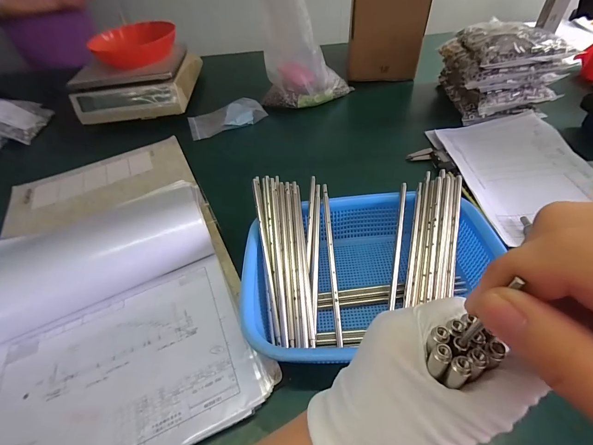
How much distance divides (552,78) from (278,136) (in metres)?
0.546

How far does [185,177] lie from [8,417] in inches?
15.84

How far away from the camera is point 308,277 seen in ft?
1.181

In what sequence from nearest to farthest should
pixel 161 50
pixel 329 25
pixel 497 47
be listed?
pixel 497 47
pixel 161 50
pixel 329 25

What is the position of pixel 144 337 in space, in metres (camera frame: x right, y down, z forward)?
(-0.184, 0.139, 0.360)

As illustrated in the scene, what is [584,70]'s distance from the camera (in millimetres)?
676

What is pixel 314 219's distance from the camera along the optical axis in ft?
1.297

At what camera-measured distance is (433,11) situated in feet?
5.719

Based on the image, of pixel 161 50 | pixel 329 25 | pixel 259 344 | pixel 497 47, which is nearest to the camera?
pixel 259 344

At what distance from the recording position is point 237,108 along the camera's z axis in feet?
2.427

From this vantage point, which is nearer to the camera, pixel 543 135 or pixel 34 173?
pixel 543 135

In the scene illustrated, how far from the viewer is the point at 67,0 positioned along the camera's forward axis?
1.033m

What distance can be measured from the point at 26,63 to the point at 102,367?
1.324 m

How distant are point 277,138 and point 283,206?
0.373m

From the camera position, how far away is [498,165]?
523mm

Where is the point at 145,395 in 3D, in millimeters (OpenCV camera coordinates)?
(-161, 184, 318)

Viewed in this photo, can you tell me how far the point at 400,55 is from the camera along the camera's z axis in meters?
0.728

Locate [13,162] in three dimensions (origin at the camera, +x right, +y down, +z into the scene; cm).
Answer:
(-67.4, -14.4, 71.2)

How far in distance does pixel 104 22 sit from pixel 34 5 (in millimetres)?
204

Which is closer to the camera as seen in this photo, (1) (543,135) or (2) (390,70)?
(1) (543,135)

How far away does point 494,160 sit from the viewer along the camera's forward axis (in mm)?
530

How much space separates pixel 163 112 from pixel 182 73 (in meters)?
0.111

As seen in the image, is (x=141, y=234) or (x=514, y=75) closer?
(x=141, y=234)
